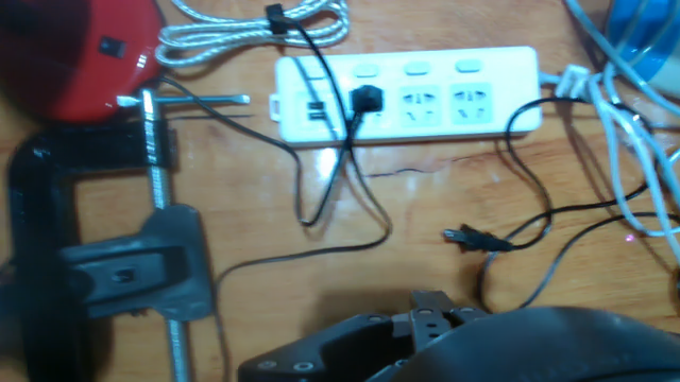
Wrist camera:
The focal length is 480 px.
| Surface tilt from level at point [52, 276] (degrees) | 36 |
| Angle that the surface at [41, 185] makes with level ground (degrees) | 6 |
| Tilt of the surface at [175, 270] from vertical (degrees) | 58 |
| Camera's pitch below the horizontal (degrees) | 88 |
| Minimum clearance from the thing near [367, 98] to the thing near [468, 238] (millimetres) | 114 |
